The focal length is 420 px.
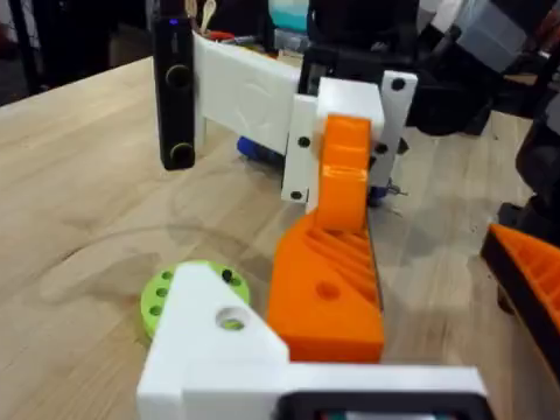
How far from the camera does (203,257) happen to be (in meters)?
0.405

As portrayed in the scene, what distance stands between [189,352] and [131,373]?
263mm

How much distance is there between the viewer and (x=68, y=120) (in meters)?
0.595

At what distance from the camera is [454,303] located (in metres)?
0.395

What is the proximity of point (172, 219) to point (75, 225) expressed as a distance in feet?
0.304

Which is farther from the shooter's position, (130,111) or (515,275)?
(130,111)

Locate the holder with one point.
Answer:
[154, 300]

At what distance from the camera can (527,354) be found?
35.6cm

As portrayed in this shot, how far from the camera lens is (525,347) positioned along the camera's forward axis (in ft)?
1.187

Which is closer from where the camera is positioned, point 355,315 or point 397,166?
point 355,315

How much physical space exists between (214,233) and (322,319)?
353 mm

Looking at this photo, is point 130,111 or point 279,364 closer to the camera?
point 279,364

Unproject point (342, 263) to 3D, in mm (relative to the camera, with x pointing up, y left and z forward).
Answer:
(-14, -17, 112)

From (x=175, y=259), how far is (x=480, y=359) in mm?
279

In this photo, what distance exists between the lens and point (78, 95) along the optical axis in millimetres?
664

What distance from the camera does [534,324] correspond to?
4.14 inches

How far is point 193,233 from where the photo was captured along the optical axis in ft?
1.418

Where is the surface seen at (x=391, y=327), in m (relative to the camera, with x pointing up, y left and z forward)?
(-0.101, -0.096, 0.365)
